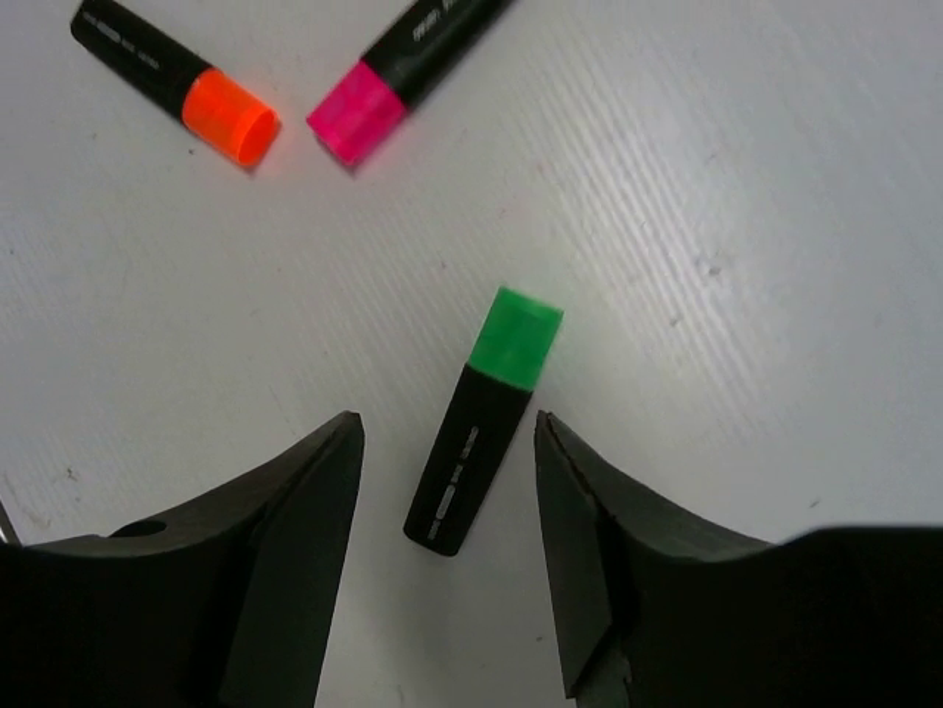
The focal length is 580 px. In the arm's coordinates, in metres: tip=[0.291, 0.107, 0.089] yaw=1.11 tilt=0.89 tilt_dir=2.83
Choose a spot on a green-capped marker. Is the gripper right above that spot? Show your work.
Green-capped marker: at (498, 376)
Where the gripper would land: (488, 406)
Offset right in the image: about 0.005 m
Offset up in the image: about 0.011 m
Image right, in the arm's axes = (cos(yaw), sin(yaw)) = (cos(1.11), sin(1.11)) = (0.445, 0.896)
Image up, in the arm's axes = (-sin(yaw), cos(yaw)) = (-0.896, 0.445)
Move = offset right * image right + offset up * image up = 0.005 * (0.445, 0.896) + 0.011 * (-0.896, 0.445) = (-0.008, 0.009) m
Goal = tip + move = (0.291, 0.107) + (-0.008, 0.009) = (0.283, 0.116) m
Distance to move = sqrt((-0.008)^2 + 0.009^2) = 0.012 m
Lined up (within 0.02 m)? 0.012 < 0.02, so yes
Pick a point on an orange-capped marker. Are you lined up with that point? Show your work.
Orange-capped marker: at (181, 81)
Where the gripper would land: (488, 406)
Offset right in the image: about -0.126 m
Offset up in the image: about 0.130 m
Image right, in the arm's axes = (cos(yaw), sin(yaw)) = (cos(1.11), sin(1.11)) = (0.445, 0.896)
Image up, in the arm's axes = (-sin(yaw), cos(yaw)) = (-0.896, 0.445)
Move = offset right * image right + offset up * image up = -0.126 * (0.445, 0.896) + 0.130 * (-0.896, 0.445) = (-0.173, -0.055) m
Goal = tip + move = (0.291, 0.107) + (-0.173, -0.055) = (0.118, 0.052) m
Distance to move = sqrt((-0.173)^2 + (-0.055)^2) = 0.182 m
Lined up (within 0.02 m)? 0.182 >= 0.02, so no
